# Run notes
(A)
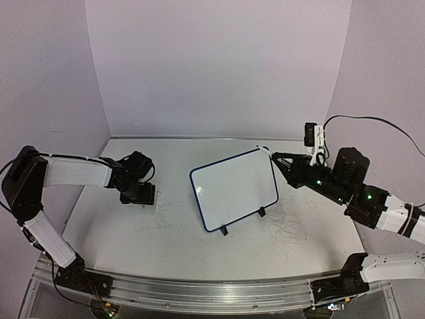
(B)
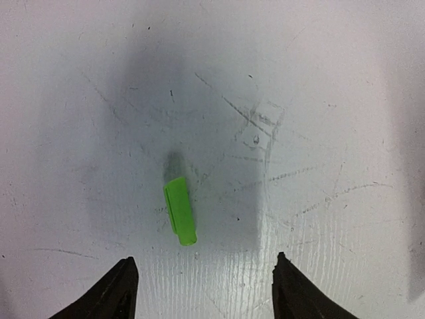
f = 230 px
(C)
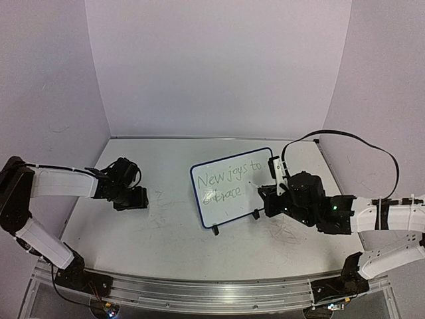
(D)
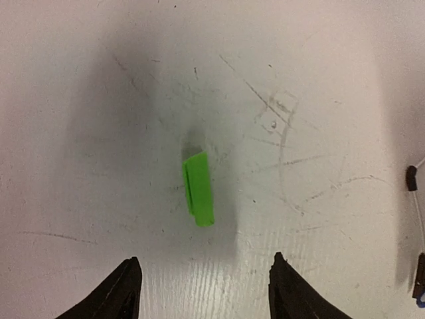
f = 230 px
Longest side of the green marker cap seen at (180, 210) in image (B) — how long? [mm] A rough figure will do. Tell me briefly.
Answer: Around 43 mm long.
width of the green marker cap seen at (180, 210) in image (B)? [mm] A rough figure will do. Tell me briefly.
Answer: 15 mm wide.
